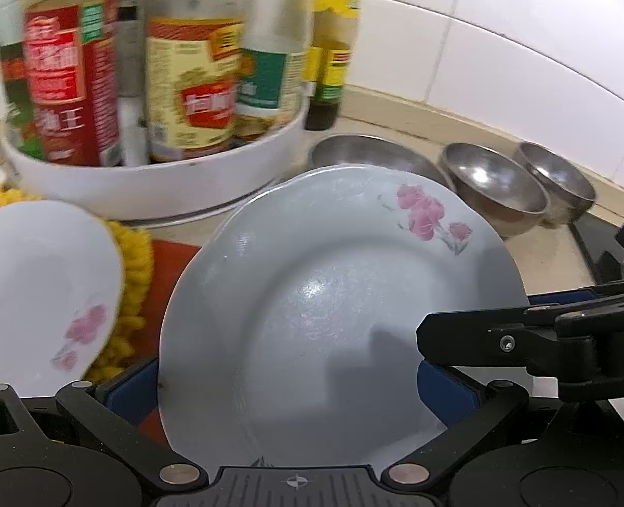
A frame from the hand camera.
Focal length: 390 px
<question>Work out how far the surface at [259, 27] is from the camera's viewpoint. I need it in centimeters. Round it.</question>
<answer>25 centimeters</answer>
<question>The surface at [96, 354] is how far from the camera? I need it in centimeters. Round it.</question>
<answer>16 centimeters</answer>
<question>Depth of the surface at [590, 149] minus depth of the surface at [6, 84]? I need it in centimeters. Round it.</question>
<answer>23 centimeters</answer>
